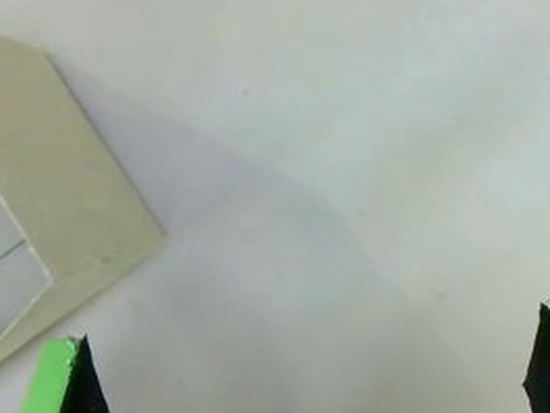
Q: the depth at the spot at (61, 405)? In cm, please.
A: 11.6 cm
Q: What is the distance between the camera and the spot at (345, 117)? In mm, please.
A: 237 mm
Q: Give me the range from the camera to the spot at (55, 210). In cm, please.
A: 18.0 cm
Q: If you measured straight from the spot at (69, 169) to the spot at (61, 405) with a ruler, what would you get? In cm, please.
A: 10.2 cm
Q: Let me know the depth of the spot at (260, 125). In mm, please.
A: 241 mm
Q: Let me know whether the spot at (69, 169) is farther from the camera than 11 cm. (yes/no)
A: yes
